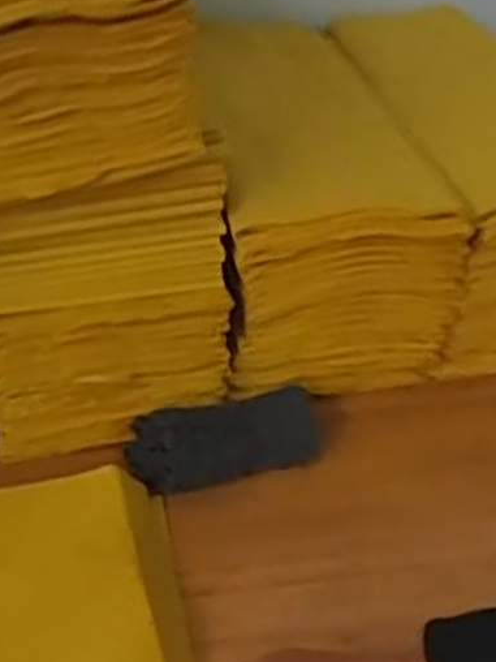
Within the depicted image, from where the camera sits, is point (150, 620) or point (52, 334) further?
point (52, 334)

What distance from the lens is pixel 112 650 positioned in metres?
0.43

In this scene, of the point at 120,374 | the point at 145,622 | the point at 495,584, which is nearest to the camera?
the point at 145,622

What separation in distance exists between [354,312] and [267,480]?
0.12 metres

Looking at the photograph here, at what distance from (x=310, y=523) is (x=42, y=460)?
16.8cm

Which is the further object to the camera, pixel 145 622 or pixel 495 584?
pixel 495 584

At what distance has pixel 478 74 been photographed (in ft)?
2.42

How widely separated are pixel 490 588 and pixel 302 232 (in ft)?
0.70

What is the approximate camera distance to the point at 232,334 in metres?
0.59

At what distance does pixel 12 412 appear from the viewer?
56.6 cm

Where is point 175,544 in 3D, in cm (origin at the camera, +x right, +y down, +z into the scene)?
(-3.8, 11.3, 51.1)

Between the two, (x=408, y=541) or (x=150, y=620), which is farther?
(x=408, y=541)

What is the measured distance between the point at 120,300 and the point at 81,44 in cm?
14.4

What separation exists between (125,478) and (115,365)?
0.07 meters

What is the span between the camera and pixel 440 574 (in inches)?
19.89

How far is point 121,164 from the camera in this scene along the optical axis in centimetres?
50.7

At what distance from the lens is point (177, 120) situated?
0.50 m

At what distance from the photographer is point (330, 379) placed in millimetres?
624

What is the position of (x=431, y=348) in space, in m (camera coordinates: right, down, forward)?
(0.114, 0.013, 0.632)

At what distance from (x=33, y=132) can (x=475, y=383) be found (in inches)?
12.48

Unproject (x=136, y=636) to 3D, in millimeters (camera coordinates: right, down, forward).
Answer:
(-51, 141, 437)

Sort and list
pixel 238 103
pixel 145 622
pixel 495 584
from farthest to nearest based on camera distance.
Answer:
pixel 238 103 → pixel 495 584 → pixel 145 622

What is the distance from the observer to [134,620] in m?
0.44
